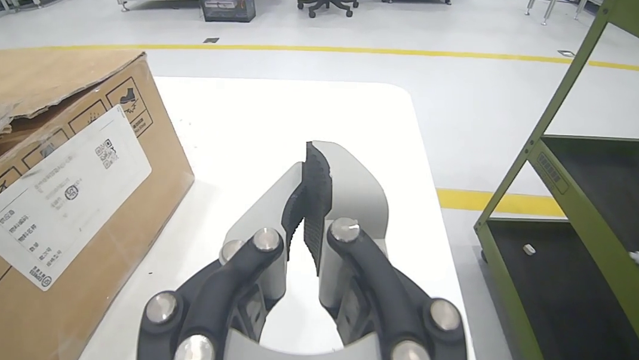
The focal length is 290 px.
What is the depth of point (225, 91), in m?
0.525
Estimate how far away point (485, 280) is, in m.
0.853
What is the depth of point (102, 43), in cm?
241.8
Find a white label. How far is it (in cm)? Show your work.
Position in the image: (56, 201)
Opposite edges: (4, 258), (127, 120)
Size in pixels = sqrt((127 - 4)^2 + (258 - 120)^2) = 185 px
Real size: about 12.6 cm
Distance = focal length * real size / size in pixels = 290 * 12.6 / 185 = 19.8 cm
